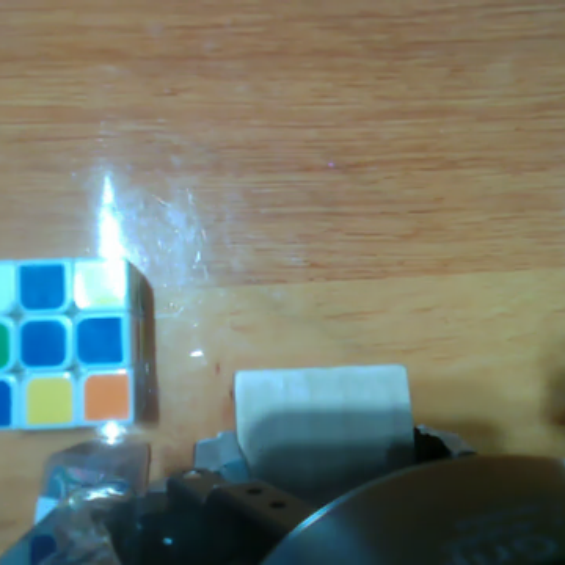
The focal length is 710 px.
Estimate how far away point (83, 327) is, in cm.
23.2
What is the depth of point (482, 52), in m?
0.298
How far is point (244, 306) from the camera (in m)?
0.289
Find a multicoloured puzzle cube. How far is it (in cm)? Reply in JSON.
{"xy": [54, 327], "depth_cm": 23.2}
